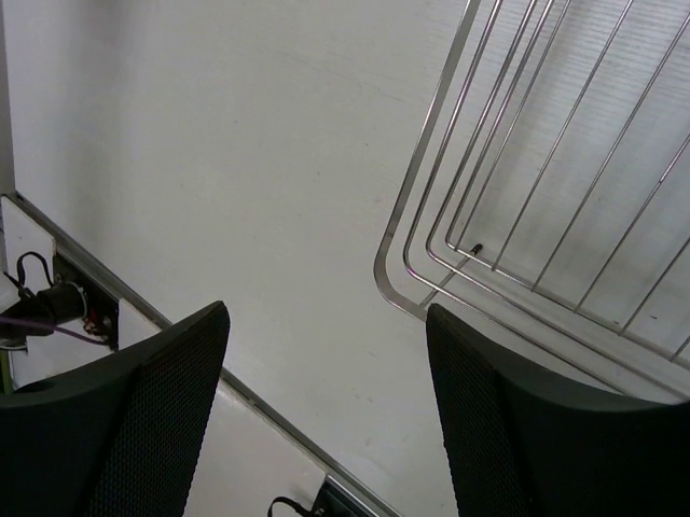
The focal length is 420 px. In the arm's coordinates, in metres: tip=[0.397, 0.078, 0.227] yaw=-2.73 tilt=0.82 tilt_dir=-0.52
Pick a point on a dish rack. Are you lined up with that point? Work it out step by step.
Dish rack: at (540, 220)
Spot straight below the gripper: (488, 227)
Offset right in the picture ≈ 0.037 m
Offset up in the picture ≈ 0.009 m
Picture right, in the arm's axes = (cos(yaw), sin(yaw)) = (cos(-2.73), sin(-2.73)) = (-0.916, -0.400)
Picture up, in the arm's axes = (-sin(yaw), cos(yaw)) = (0.400, -0.916)
Move = offset right * picture right + offset up * picture up = 0.037 * (-0.916, -0.400) + 0.009 * (0.400, -0.916) = (-0.030, -0.023) m
Target = tip + move = (0.397, 0.078) + (-0.030, -0.023) = (0.367, 0.055) m
Distance to move = sqrt((-0.030)^2 + (-0.023)^2) = 0.038 m
Lined up (within 0.02 m)? 0.038 >= 0.02, so no
